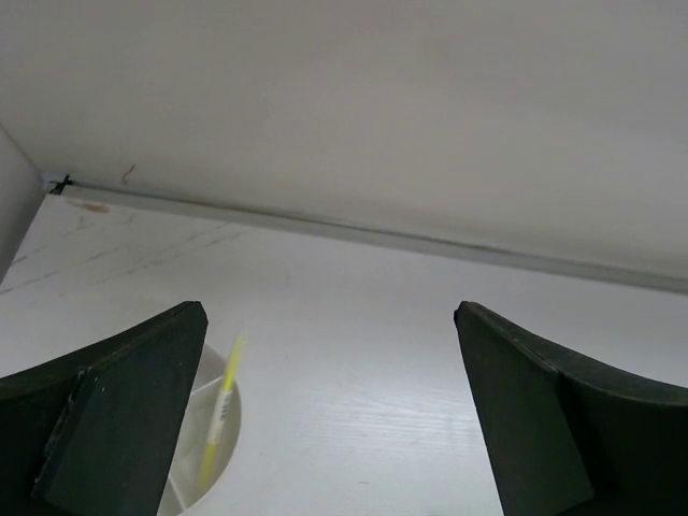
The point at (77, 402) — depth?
around 8 cm

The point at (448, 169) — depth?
around 44 cm

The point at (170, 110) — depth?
around 40 cm

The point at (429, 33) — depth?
around 31 cm

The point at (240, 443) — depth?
around 40 cm

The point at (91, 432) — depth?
around 8 cm

